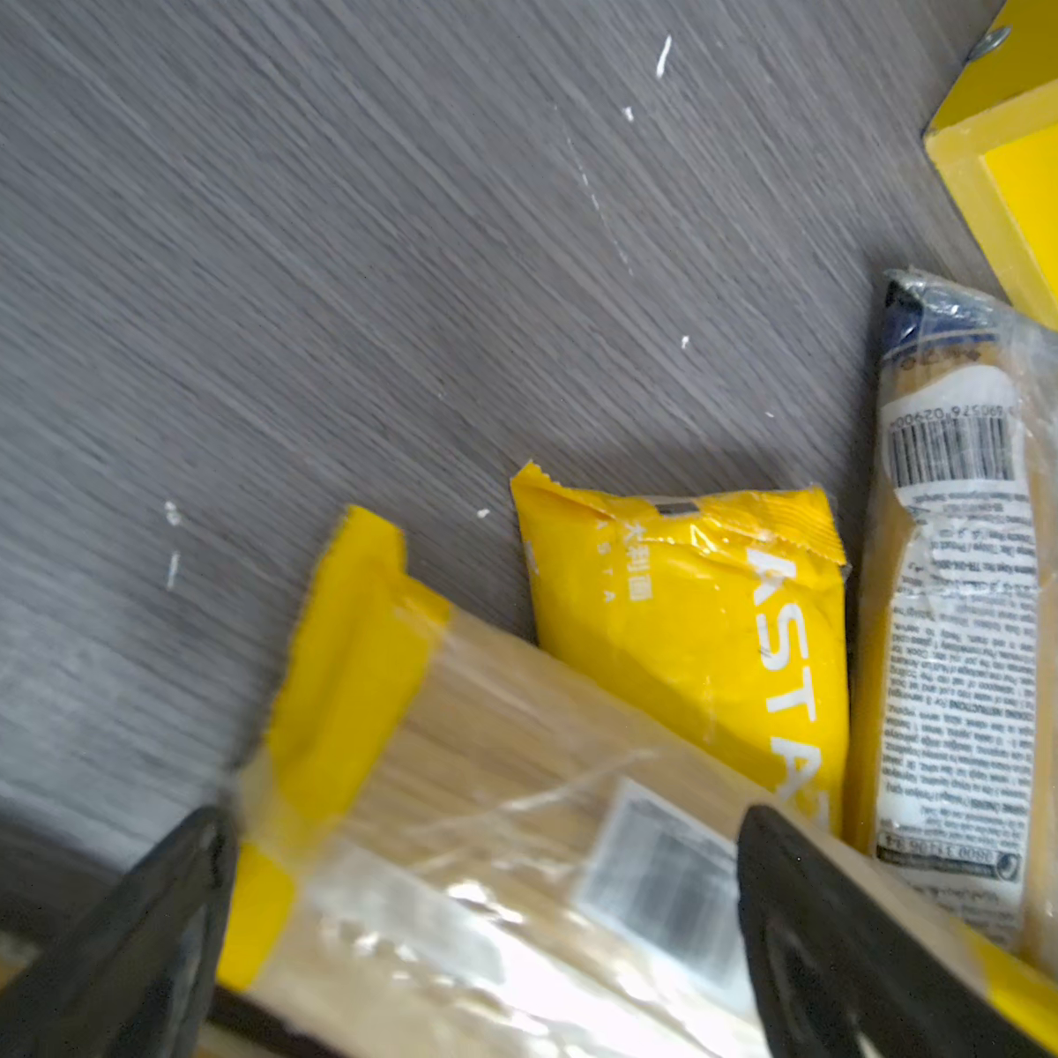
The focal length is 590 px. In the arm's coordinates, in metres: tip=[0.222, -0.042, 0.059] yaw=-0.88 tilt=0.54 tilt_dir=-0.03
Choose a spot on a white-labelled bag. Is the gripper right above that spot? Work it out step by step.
White-labelled bag: pixel (965, 596)
Going straight down, the gripper lands at: (451, 814)
Error right in the image ≈ 0.143 m
Error up in the image ≈ 0.025 m
Image right, in the arm's axes = (cos(yaw), sin(yaw)) = (cos(-0.88), sin(-0.88)) = (0.637, -0.771)
Image up, in the arm's axes = (-sin(yaw), cos(yaw)) = (0.771, 0.637)
Move = error right × image right + error up × image up = 0.143 × (0.637, -0.771) + 0.025 × (0.771, 0.637) = (0.110, -0.094) m
New position = tip + move = (0.222, -0.042) + (0.110, -0.094) = (0.332, -0.136) m
Distance to move = √(0.110² + (-0.094)²) = 0.145 m
Lined up (within 0.02 m)? 0.145 ≥ 0.02, so no
